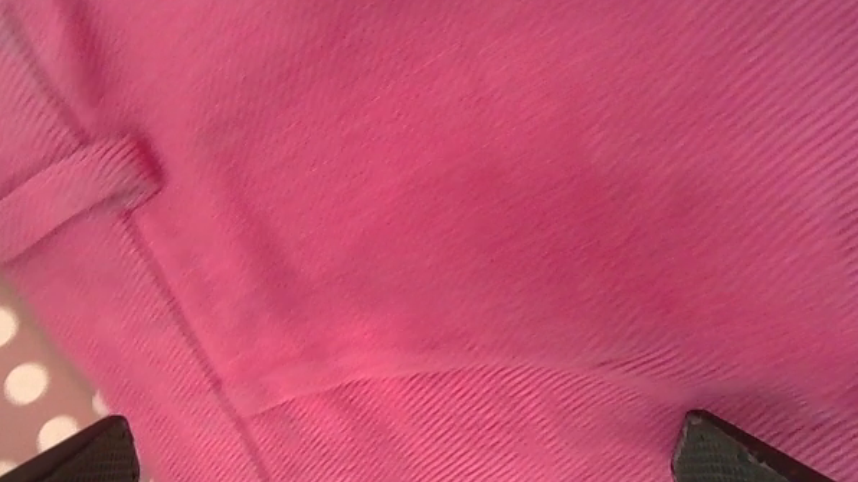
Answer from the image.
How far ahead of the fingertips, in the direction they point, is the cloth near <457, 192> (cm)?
about 2.5 centimetres
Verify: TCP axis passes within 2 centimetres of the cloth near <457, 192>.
no
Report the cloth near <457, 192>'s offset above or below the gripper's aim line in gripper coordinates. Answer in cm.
up by 3.6 centimetres
